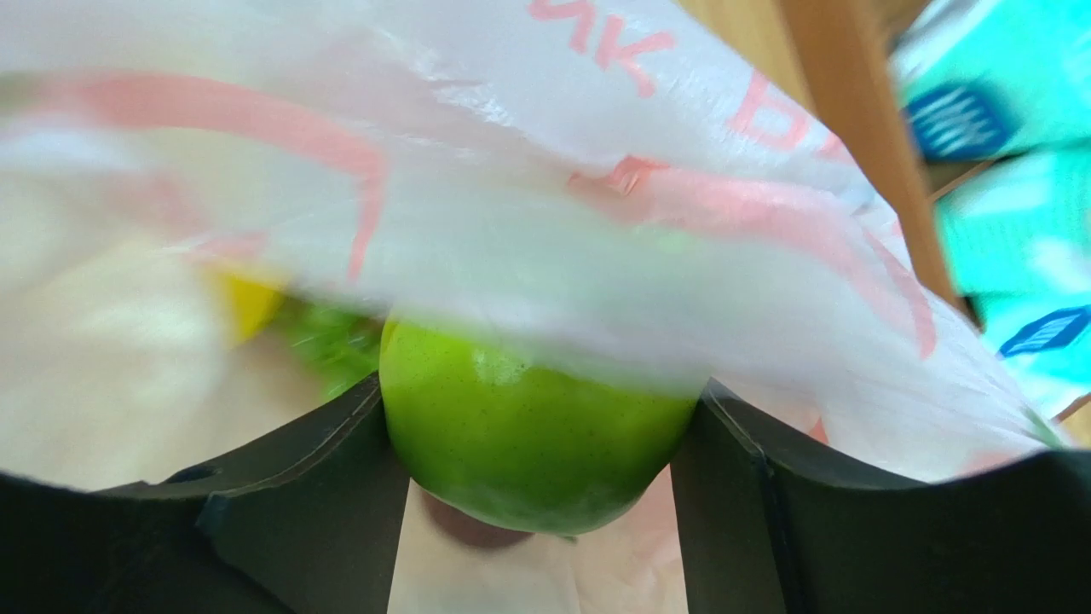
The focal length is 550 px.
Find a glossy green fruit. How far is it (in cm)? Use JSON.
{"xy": [525, 435], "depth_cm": 9.7}
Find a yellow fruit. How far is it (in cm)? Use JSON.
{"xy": [250, 301], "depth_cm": 24.3}
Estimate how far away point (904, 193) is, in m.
0.278
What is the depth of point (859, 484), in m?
0.065
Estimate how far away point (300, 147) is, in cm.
23.1
